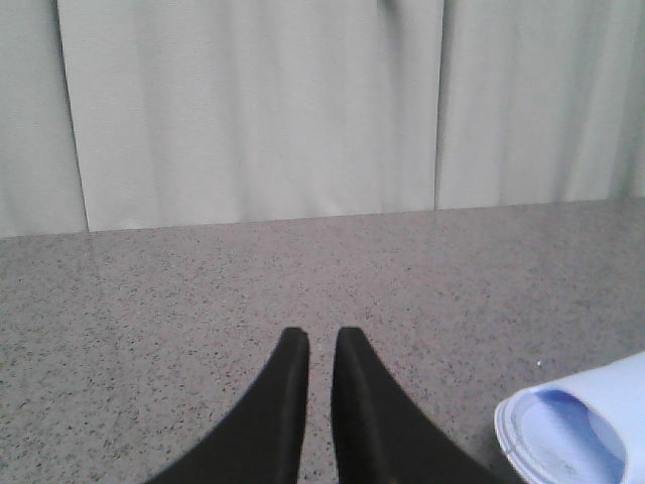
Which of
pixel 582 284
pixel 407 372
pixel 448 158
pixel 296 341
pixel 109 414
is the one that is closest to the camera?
pixel 296 341

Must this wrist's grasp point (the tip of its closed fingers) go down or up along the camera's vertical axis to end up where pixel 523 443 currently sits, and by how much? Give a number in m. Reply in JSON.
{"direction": "down", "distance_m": 0.086}

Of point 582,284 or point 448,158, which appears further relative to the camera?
point 448,158

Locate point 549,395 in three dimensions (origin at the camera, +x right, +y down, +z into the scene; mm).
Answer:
(138, 106, 305)

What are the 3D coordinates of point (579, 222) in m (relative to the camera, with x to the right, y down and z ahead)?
(0.322, 0.000, 0.629)

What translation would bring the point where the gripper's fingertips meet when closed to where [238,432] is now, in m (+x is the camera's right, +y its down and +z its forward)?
(-0.012, -0.003, -0.045)

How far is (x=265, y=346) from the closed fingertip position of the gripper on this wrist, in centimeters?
29.1

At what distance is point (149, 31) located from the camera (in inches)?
20.96

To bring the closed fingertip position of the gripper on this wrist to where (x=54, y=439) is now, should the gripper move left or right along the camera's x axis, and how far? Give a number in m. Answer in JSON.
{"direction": "left", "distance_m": 0.166}

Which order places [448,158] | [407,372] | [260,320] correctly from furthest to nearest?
[448,158], [260,320], [407,372]

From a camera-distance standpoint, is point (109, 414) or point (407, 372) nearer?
point (109, 414)

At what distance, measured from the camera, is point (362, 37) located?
1.907 feet

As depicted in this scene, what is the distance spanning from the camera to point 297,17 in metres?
0.574

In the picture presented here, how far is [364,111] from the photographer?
61.6cm

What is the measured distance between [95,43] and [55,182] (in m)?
0.166

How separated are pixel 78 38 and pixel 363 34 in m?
0.310

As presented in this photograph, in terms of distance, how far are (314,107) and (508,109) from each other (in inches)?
9.97

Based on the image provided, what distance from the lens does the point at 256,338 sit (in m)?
0.406

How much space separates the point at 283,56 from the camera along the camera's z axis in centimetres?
59.3

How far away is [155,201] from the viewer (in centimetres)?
60.9

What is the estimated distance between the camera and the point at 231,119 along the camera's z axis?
600 mm

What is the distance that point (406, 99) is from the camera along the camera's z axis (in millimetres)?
622

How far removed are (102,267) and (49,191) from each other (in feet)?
0.448

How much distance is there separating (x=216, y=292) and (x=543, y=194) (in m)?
0.491

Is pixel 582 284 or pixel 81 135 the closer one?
pixel 582 284

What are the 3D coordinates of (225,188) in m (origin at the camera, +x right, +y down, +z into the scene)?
(-0.123, -0.043, 0.624)

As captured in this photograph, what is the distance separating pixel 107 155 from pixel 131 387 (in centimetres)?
31.7
